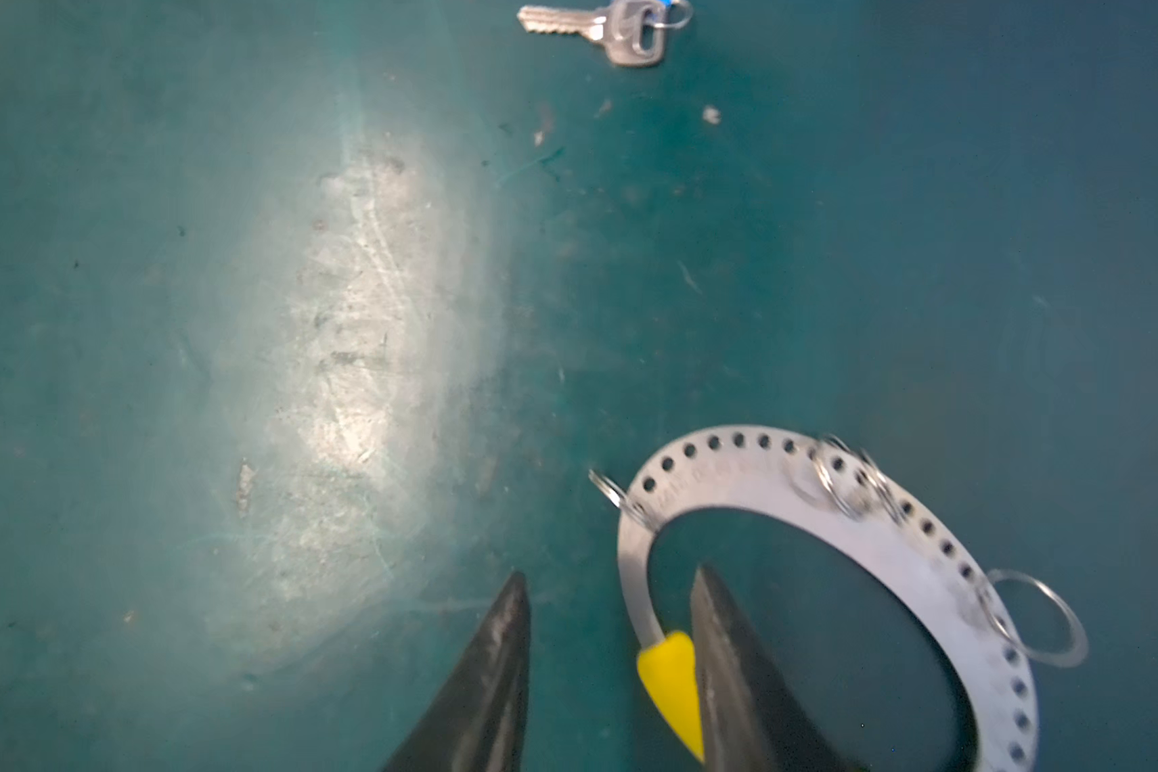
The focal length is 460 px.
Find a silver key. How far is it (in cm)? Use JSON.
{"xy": [610, 26], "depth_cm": 16.8}
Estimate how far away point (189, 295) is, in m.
0.14
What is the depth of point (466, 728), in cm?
6.3
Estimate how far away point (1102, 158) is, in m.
0.17
